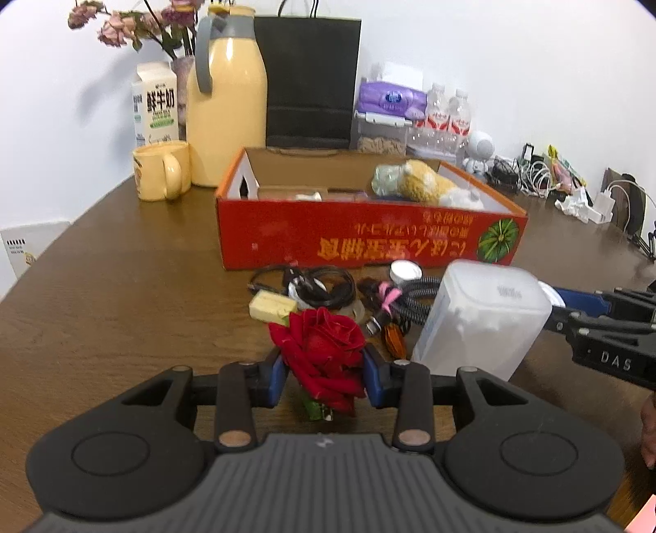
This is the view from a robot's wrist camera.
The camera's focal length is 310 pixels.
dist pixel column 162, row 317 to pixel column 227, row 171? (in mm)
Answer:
162 millimeters
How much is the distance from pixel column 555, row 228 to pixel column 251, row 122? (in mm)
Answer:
603 millimeters
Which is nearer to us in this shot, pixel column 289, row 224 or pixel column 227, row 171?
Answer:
pixel column 289, row 224
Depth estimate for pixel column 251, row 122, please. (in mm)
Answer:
434 millimeters
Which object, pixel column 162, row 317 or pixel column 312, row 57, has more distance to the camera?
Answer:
pixel column 312, row 57
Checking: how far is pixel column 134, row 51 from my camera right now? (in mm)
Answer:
475 millimeters
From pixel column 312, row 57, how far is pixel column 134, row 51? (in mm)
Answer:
451 millimeters
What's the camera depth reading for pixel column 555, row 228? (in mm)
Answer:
487 millimeters
